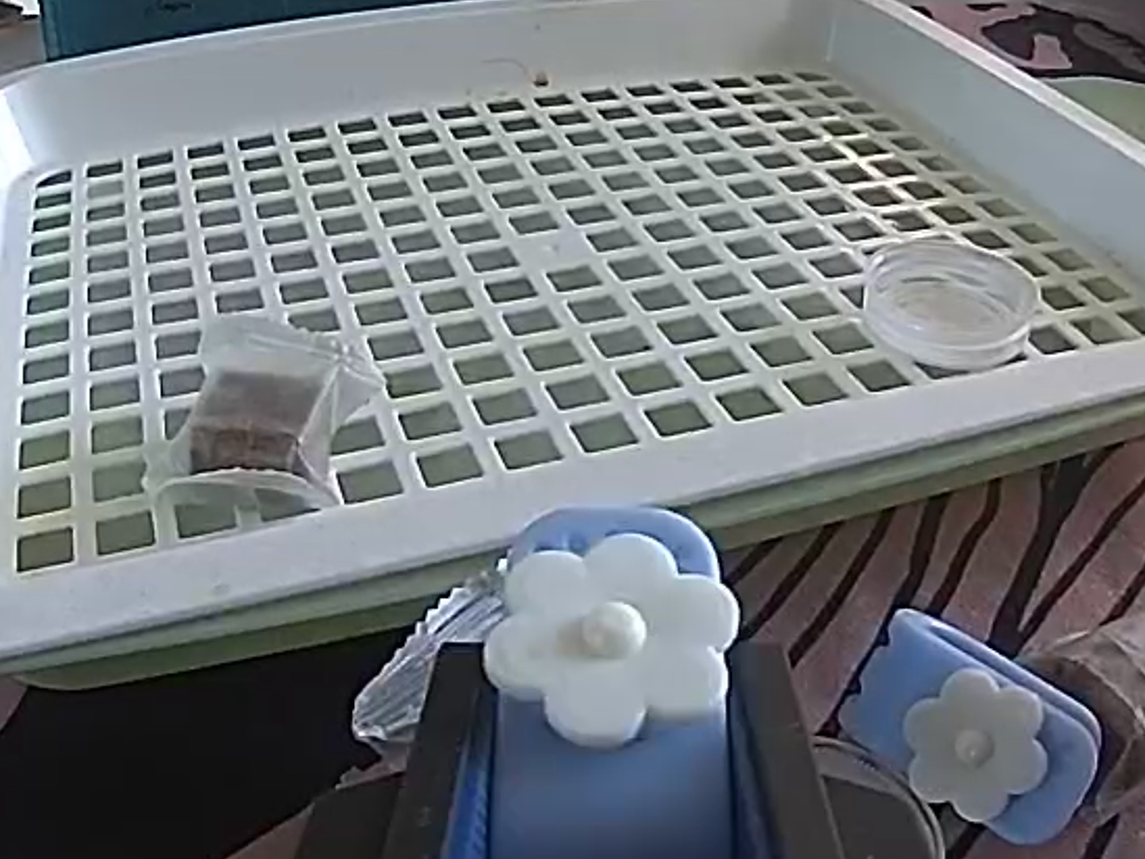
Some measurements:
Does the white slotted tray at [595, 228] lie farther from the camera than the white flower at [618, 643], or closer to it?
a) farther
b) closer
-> a
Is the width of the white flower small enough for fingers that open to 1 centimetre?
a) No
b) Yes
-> a
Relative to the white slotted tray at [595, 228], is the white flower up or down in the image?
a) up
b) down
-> b
